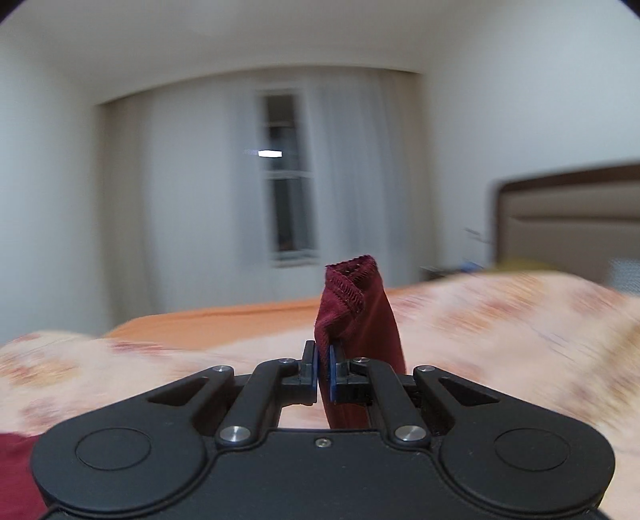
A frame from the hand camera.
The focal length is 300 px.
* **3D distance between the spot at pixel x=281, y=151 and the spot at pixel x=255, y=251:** 0.90 m.
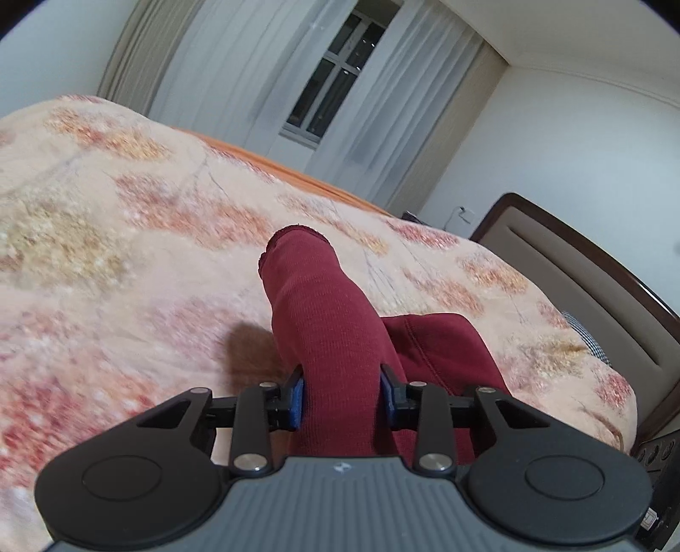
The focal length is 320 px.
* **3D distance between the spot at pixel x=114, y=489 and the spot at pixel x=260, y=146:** 2.67 m.
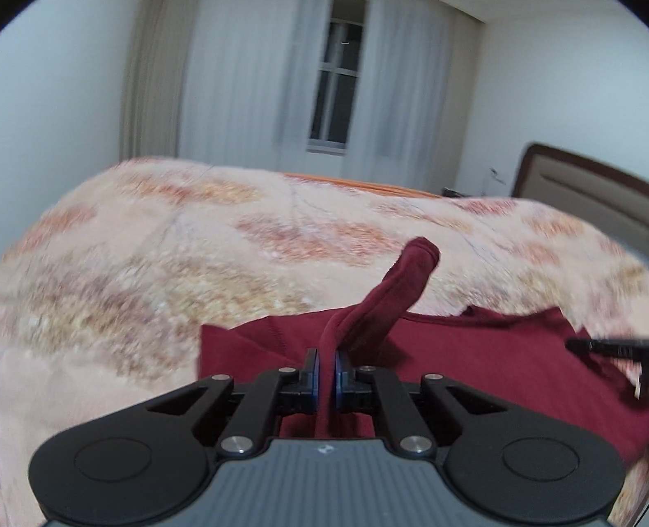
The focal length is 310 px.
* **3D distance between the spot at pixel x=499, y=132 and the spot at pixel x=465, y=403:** 2.83 m.
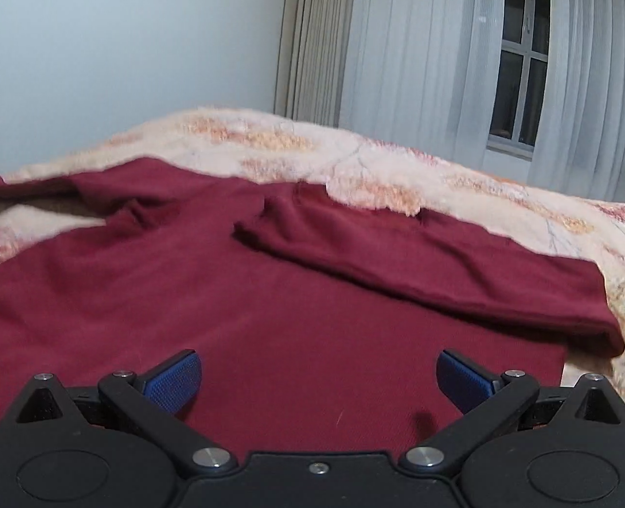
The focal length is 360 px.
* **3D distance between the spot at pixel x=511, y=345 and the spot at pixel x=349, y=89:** 2.66 m.
